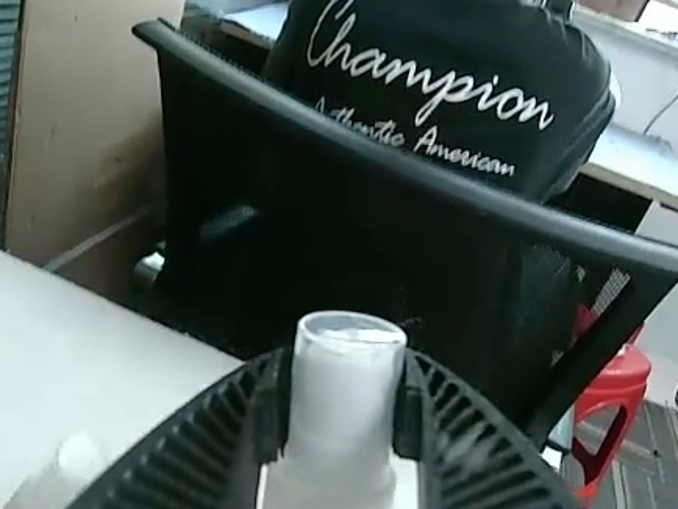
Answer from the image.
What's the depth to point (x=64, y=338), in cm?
Approximately 49.6 cm.
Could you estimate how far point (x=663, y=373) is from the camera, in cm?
Approximately 209.3 cm.
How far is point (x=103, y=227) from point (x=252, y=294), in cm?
Approximately 91.4 cm.
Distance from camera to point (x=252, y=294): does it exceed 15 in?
Yes.
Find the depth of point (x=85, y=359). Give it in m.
Approximately 0.482 m.
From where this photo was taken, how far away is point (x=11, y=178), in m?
Approximately 1.147 m.
